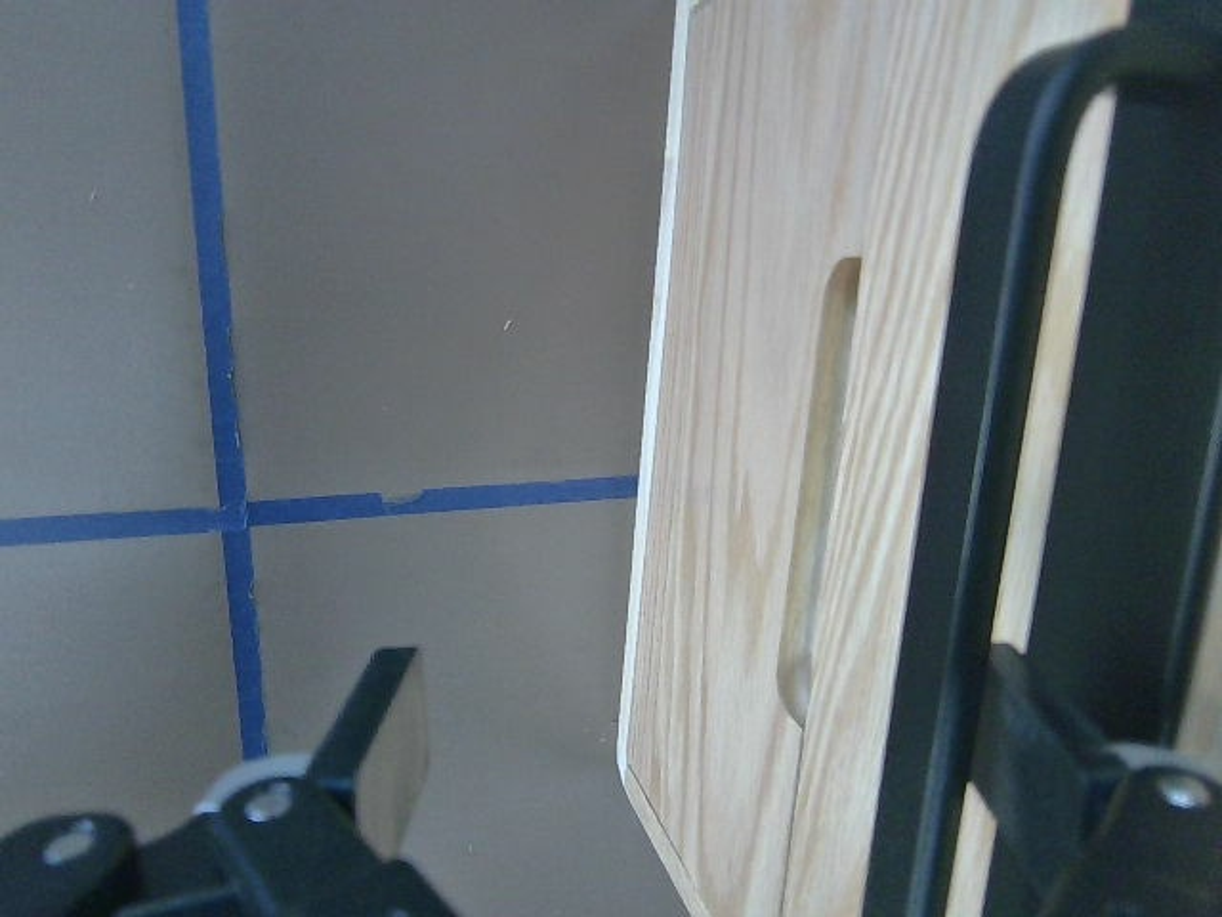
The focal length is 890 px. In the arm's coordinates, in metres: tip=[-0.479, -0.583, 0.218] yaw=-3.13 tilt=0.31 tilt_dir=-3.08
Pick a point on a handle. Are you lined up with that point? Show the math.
Handle: pixel (955, 480)
Spot straight below the gripper: (506, 455)
Offset right in the picture ≈ 0.026 m
Offset up in the picture ≈ 0.040 m, after correcting for the viewing angle (in raw pixels, the point is below the landing spot)
Picture right, in the arm's axes = (cos(yaw), sin(yaw)) = (cos(-3.13), sin(-3.13)) = (-1.000, -0.012)
Picture up, in the arm's axes = (-sin(yaw), cos(yaw)) = (0.012, -1.000)
Move = offset right * picture right + offset up * picture up = 0.026 * (-1.000, -0.012) + 0.040 * (0.012, -1.000) = (-0.026, -0.040) m
New position = tip + move = (-0.479, -0.583) + (-0.026, -0.040) = (-0.505, -0.623) m
Distance to move = sqrt((-0.026)^2 + (-0.040)^2) = 0.048 m
Lined up (within 0.02 m)? 0.048 >= 0.02, so no
